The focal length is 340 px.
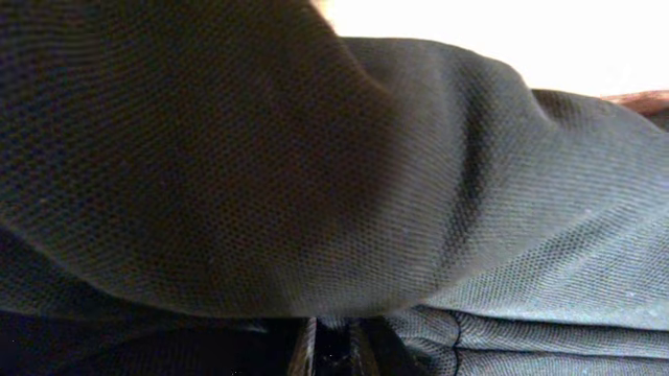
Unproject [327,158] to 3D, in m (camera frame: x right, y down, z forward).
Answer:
(-0.002, -0.006, 0.063)

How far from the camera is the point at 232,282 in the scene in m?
0.06

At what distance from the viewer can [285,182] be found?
0.205 ft

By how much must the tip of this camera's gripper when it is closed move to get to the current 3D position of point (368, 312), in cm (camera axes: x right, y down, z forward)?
(0.8, -0.6, -2.0)

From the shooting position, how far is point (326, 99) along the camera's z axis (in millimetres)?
62

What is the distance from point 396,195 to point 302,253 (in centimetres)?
2.1

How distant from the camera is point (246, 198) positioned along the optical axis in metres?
0.06

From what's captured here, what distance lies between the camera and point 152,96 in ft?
0.19

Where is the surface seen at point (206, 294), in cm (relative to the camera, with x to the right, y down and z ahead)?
(-2.5, 2.0, 6.4)

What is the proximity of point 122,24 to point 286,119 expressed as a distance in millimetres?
31

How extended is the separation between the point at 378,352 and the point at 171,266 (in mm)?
41

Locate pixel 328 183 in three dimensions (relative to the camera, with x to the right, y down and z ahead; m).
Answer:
(-0.001, -0.001, 0.063)

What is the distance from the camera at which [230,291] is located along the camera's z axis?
65 mm

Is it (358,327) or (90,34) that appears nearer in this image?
(90,34)

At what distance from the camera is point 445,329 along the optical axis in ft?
0.35

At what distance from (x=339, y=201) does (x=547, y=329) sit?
0.347 ft

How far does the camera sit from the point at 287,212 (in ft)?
0.21

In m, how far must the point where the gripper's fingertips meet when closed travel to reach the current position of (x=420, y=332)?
0.03

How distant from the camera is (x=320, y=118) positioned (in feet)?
0.20

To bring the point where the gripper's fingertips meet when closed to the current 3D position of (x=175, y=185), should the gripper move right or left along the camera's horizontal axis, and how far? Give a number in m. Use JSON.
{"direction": "left", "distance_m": 0.027}
